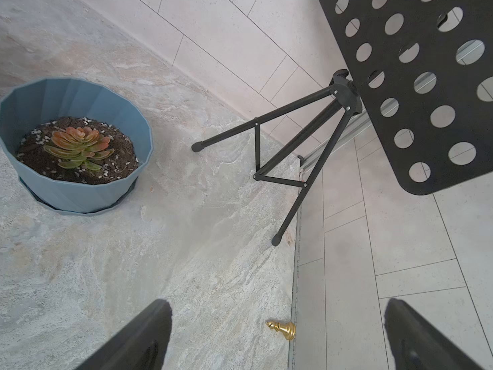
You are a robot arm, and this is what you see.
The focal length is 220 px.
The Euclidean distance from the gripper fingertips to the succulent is 12.8in.
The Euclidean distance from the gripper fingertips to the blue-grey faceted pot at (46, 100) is 14.3in.
